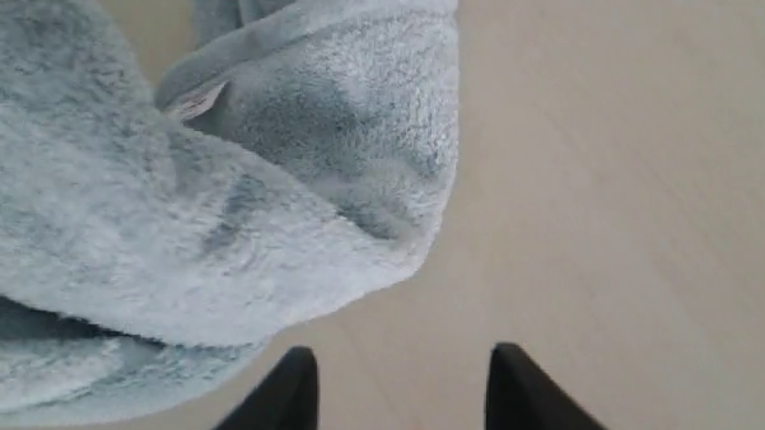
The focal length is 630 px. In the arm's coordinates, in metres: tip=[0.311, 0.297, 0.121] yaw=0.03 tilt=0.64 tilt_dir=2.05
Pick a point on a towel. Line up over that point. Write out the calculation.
Towel: pixel (295, 152)
Going straight down, the gripper lands at: (496, 378)
Offset right in the image: about -0.055 m
Offset up in the image: about 0.071 m
Image right, in the arm's axes = (cos(yaw), sin(yaw)) = (cos(0.03), sin(0.03)) = (1.000, 0.030)
Image up, in the arm's axes = (-sin(yaw), cos(yaw)) = (-0.030, 1.000)
Move = offset right * image right + offset up * image up = -0.055 * (1.000, 0.030) + 0.071 * (-0.030, 1.000) = (-0.057, 0.069) m
New position = tip + move = (0.311, 0.297) + (-0.057, 0.069) = (0.254, 0.366) m
Length of the move = sqrt((-0.057)^2 + 0.069^2) = 0.089 m
Lined up already (within 0.02 m)? 0.089 >= 0.02, so no
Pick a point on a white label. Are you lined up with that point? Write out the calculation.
White label: pixel (196, 101)
Going straight down, the gripper lands at: (496, 378)
Offset right in the image: about -0.090 m
Offset up in the image: about 0.091 m
Image right, in the arm's axes = (cos(yaw), sin(yaw)) = (cos(0.03), sin(0.03)) = (1.000, 0.030)
Image up, in the arm's axes = (-sin(yaw), cos(yaw)) = (-0.030, 1.000)
Move = offset right * image right + offset up * image up = -0.090 * (1.000, 0.030) + 0.091 * (-0.030, 1.000) = (-0.093, 0.088) m
New position = tip + move = (0.311, 0.297) + (-0.093, 0.088) = (0.218, 0.385) m
Length of the move = sqrt((-0.093)^2 + 0.088^2) = 0.128 m
Lined up (within 0.02 m)? 0.128 >= 0.02, so no
